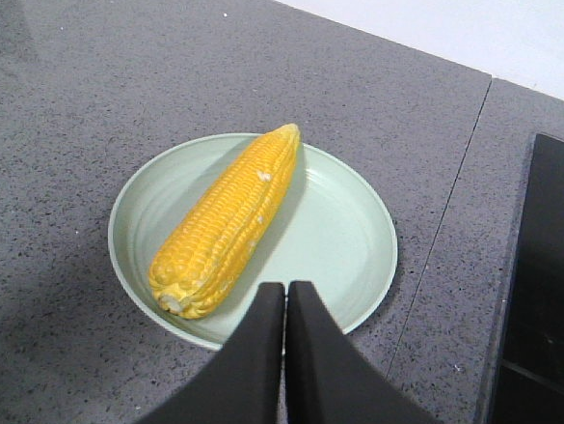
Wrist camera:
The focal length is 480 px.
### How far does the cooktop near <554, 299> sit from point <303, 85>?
They're about 30.8 centimeters apart.

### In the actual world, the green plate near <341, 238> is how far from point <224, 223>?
They're about 9.9 centimeters apart.

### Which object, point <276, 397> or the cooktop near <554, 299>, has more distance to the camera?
Probably the cooktop near <554, 299>.

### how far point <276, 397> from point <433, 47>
approx 60.2 centimeters

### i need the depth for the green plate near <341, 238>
Around 35.4 centimeters.

